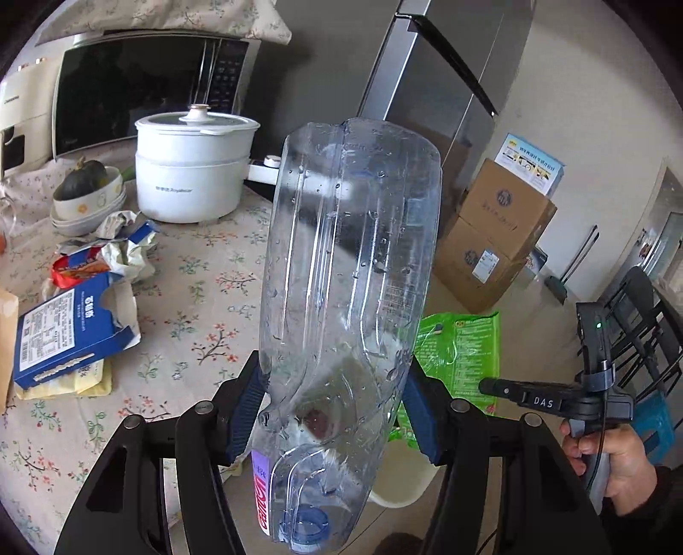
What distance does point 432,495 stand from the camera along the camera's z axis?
0.248m

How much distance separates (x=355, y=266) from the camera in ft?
0.285

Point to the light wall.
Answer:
[598,106]

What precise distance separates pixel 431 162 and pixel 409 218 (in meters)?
0.024

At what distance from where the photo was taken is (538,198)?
73.3 cm

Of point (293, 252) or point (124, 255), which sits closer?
point (293, 252)

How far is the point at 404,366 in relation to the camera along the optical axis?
0.092 m

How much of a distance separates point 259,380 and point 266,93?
2.896ft

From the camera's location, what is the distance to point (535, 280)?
6.362 feet

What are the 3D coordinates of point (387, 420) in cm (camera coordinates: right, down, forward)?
(2.1, 5.2, 9.3)

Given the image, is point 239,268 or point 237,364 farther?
point 239,268

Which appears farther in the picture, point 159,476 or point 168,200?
point 168,200

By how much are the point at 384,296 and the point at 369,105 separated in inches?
21.48

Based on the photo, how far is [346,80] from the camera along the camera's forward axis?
0.467 m

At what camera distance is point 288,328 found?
0.091 metres

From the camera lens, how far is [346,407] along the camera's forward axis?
0.297 ft

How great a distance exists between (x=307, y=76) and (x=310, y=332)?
733 mm

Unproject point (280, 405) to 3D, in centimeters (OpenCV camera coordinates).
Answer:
(-2.1, 4.5, 9.3)
